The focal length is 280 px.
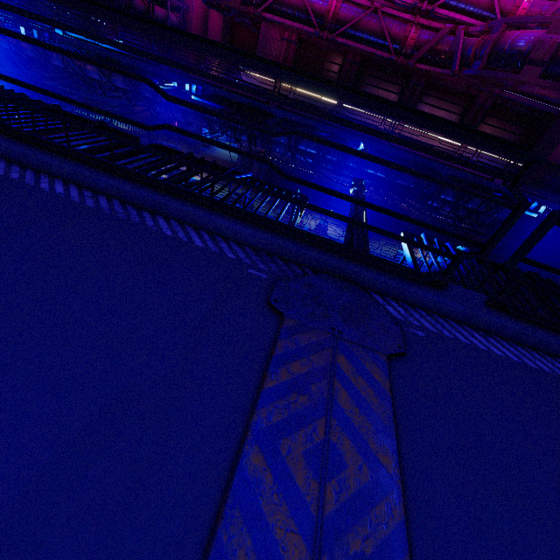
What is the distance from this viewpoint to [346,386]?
1683 mm

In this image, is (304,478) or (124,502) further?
(304,478)

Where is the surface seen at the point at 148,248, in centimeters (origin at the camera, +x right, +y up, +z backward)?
(-106, 25, -225)

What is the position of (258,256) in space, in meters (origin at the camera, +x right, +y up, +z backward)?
(-0.20, 0.21, -2.58)

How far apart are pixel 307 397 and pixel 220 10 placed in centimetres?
3140

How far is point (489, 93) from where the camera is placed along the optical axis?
2006 centimetres

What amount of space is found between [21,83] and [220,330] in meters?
2.98

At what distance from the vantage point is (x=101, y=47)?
1277cm

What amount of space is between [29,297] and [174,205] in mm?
1401

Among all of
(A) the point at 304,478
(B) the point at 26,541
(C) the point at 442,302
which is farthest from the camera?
(C) the point at 442,302

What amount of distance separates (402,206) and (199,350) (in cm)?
2706

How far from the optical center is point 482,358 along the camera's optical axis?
7.50 ft

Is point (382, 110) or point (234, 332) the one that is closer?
point (234, 332)

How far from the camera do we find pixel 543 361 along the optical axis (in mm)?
2477

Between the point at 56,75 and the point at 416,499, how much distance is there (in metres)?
23.0

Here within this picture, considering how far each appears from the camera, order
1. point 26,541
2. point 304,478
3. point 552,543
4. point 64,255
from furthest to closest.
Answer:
point 64,255 → point 552,543 → point 304,478 → point 26,541

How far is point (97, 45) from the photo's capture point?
42.0 ft

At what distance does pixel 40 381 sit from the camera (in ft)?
4.23

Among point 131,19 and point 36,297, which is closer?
point 36,297

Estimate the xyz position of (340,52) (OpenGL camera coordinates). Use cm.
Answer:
(455, 1706, -2095)

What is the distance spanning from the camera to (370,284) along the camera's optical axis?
2.63 m

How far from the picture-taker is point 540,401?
6.79ft

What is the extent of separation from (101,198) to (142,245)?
0.86m
